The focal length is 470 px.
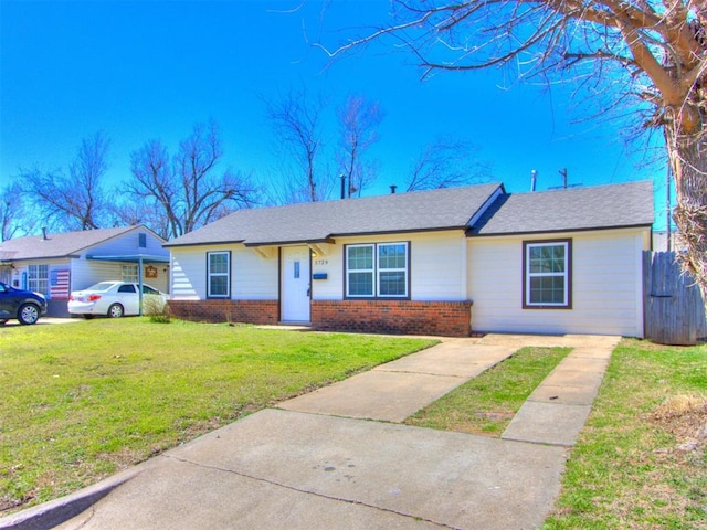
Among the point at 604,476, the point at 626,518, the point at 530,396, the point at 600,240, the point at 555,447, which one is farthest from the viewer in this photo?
the point at 600,240

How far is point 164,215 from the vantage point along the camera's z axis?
38844 mm

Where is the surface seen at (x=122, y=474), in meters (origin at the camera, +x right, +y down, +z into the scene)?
(-1.77, 1.61, 3.64)

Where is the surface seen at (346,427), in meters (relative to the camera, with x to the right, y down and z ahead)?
(-0.07, 1.61, 4.68)

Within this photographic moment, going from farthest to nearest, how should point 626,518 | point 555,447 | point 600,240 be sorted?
1. point 600,240
2. point 555,447
3. point 626,518

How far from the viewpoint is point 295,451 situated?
4082 millimetres

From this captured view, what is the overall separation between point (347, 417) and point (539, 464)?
2.02 metres

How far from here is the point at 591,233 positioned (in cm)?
1109

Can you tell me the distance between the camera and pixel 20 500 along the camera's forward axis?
3.21 metres

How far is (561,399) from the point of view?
5516 mm

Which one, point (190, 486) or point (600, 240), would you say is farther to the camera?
point (600, 240)

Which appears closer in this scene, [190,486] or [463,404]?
[190,486]

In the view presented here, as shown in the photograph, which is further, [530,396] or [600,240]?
[600,240]

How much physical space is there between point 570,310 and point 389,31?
9.29 metres

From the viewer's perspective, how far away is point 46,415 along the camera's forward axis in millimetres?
4992

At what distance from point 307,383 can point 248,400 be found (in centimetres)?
109

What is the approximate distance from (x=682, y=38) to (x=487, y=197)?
33.2 ft

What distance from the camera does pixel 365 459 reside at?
3.86 metres

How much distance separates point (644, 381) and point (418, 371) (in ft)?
10.1

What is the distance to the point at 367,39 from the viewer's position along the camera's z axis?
14.3 ft

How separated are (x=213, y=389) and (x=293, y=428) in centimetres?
185

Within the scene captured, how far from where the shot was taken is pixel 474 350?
946cm

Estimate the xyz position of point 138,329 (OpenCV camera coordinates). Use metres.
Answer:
(-6.22, 1.87, 13.74)
